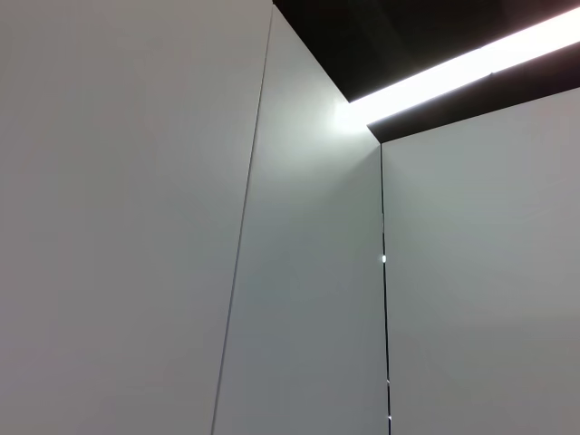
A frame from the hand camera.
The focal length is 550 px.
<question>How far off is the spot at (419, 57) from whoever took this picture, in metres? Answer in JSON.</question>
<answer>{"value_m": 2.894}</answer>
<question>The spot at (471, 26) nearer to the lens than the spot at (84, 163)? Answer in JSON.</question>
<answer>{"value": false}</answer>
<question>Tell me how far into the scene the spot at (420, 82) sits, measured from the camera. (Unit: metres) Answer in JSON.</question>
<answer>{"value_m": 2.895}</answer>
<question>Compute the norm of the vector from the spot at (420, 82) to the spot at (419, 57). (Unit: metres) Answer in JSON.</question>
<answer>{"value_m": 0.132}</answer>
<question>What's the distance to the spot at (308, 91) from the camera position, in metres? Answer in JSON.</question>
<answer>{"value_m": 0.919}</answer>
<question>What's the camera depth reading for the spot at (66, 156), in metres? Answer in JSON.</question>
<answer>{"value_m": 0.474}</answer>
